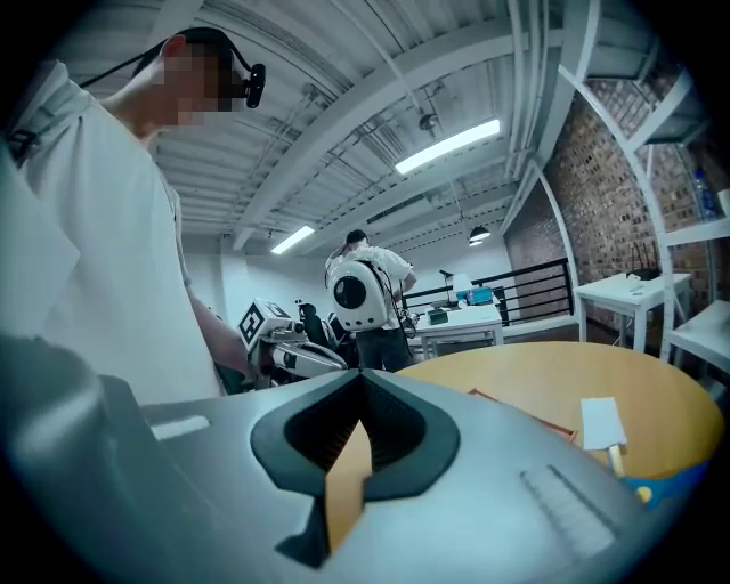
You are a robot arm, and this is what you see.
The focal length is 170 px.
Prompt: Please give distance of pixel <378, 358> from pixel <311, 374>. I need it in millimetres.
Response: Close to 1182 mm.

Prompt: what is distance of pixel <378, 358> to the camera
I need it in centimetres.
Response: It's roughly 131.7 cm from the lens.

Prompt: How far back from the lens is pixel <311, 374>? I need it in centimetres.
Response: Roughly 23.1 cm.

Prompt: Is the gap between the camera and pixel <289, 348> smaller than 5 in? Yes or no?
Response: no

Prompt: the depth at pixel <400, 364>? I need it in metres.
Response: Close to 1.235 m.

